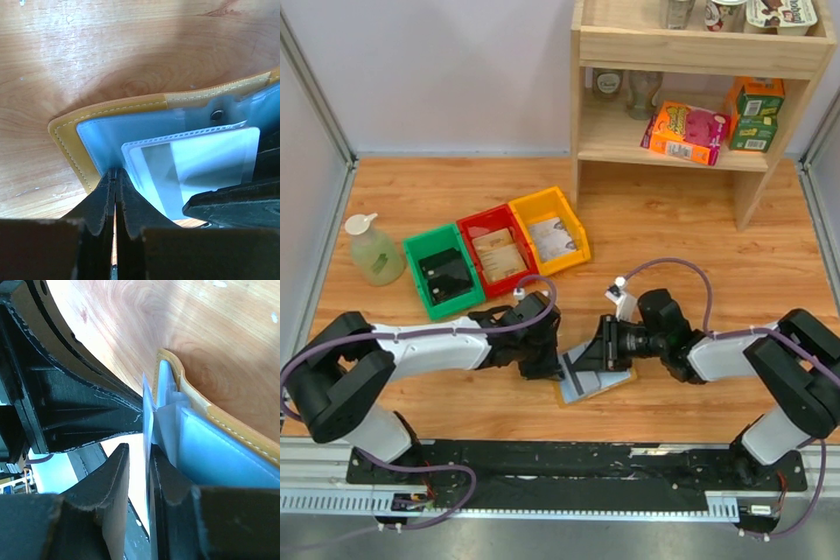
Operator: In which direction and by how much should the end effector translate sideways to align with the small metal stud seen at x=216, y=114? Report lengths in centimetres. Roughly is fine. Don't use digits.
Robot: right: five centimetres
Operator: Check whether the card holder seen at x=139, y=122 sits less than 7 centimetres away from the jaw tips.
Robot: yep
